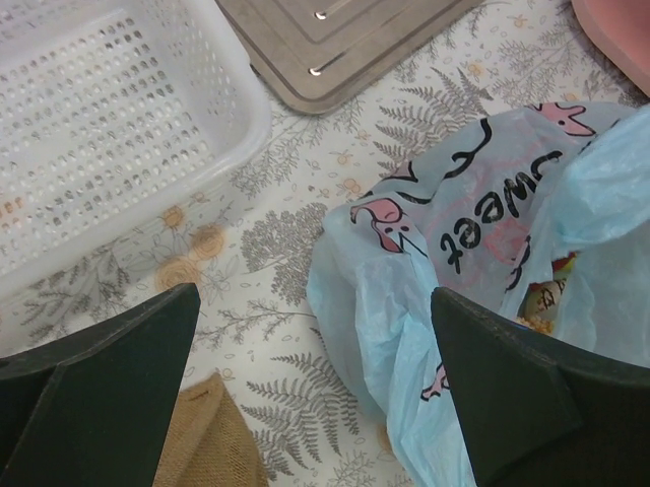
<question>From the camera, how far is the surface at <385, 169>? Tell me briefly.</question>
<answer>About 38.1 cm.</answer>
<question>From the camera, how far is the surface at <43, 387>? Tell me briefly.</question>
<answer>About 6.7 cm.</answer>
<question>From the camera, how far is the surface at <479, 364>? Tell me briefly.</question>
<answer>About 10.5 cm.</answer>
